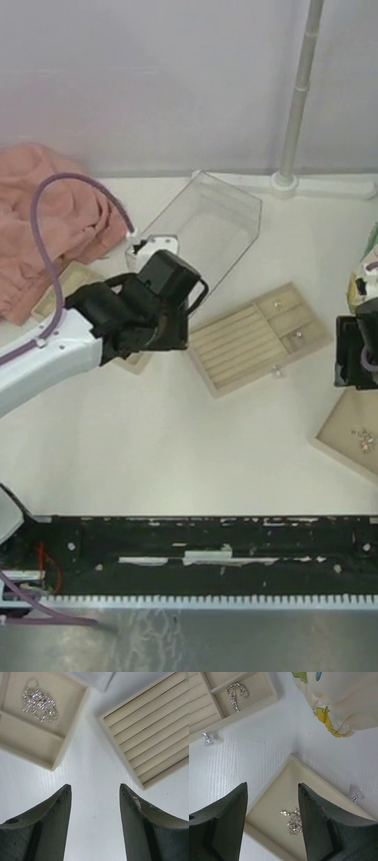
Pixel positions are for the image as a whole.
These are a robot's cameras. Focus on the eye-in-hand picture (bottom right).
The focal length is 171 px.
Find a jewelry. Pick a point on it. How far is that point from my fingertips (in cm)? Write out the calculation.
Where the fingertips would meet: at (271, 786), depth ≈ 15.0 cm
Jewelry: at (292, 821), depth ≈ 26.6 cm
Ahead = object depth - fingertip depth = 26.6 - 15.0 = 11.6 cm
Right of the fingertips ≈ 3.0 cm
Down from the fingertips ≈ 6.9 cm
Total distance = √(ahead² + right² + down²) = √(11.6² + 3.0² + 6.9²) = 13.8 cm
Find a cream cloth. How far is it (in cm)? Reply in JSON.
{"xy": [375, 699], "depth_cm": 8.0}
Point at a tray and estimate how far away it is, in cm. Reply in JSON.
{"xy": [322, 788], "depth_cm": 25.7}
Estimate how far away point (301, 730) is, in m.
0.250
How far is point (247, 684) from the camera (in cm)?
24.2
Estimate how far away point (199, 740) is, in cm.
26.0
